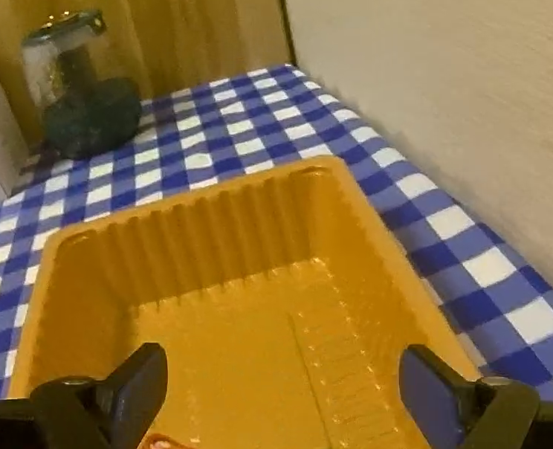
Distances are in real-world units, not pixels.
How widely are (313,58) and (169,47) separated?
0.642ft

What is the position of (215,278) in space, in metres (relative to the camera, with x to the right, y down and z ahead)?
(-0.044, 0.038, 0.393)

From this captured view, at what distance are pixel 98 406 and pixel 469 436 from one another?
0.063 metres

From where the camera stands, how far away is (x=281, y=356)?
328 mm

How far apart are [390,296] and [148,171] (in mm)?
372

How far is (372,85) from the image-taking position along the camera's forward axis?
0.530 m

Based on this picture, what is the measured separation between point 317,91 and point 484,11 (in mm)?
360

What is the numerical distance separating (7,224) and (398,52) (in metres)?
0.432

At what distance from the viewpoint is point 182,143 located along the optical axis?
0.618 metres

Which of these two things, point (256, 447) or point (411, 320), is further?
point (256, 447)

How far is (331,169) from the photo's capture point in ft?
1.207

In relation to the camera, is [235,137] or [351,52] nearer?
[351,52]

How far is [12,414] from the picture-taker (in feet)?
0.265

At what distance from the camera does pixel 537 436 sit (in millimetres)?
81

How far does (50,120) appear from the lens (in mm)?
609

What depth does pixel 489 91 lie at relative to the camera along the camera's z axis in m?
0.333

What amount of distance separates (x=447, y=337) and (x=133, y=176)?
0.429 metres

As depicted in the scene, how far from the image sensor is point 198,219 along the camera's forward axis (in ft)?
1.245

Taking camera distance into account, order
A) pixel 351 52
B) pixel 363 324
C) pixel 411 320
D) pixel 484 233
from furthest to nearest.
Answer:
pixel 351 52, pixel 484 233, pixel 363 324, pixel 411 320

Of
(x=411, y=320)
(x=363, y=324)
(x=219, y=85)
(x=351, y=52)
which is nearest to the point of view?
(x=411, y=320)

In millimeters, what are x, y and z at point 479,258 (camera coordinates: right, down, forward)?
(136, 23, 356)

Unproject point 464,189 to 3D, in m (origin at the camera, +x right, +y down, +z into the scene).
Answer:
(0.144, -0.027, 0.409)

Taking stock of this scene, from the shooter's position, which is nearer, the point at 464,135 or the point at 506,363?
the point at 506,363
